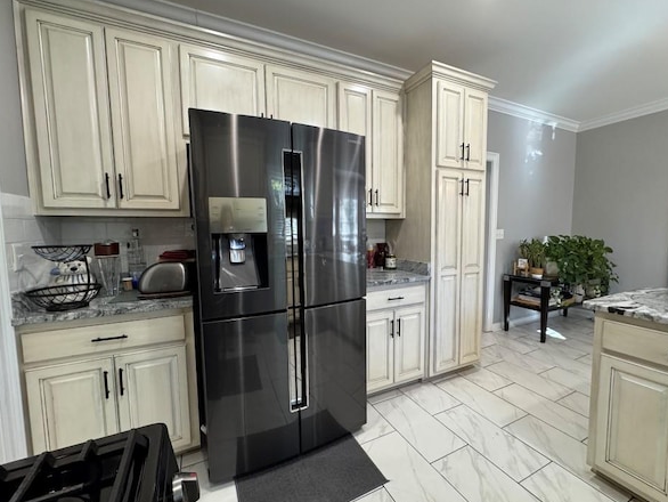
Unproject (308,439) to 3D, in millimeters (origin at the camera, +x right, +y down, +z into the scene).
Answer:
(-145, 1102, 1711)

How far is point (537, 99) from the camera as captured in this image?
10.6 ft

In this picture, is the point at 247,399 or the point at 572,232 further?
the point at 572,232

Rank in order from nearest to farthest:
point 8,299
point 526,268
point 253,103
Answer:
point 8,299 → point 253,103 → point 526,268

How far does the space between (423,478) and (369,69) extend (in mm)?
2932

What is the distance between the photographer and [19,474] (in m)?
0.51

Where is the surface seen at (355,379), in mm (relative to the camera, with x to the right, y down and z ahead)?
(137, 807, 1833)

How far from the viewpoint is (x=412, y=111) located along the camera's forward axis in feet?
8.03

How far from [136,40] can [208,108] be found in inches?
18.4

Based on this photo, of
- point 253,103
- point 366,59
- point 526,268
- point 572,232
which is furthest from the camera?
point 572,232

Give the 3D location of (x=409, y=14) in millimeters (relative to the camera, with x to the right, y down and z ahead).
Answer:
(504, -1553, 1940)

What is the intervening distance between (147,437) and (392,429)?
172 cm

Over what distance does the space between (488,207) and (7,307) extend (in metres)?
3.85

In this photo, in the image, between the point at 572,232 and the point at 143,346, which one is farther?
the point at 572,232

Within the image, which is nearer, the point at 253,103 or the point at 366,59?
the point at 253,103

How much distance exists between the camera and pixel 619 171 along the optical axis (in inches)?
142

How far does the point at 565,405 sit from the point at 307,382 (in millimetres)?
1942

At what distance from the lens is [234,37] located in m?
1.92

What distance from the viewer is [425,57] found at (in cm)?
245

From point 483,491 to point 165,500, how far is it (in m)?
1.60

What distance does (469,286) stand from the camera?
2506mm

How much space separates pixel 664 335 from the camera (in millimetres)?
1182

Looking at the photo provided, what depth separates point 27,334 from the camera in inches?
54.3
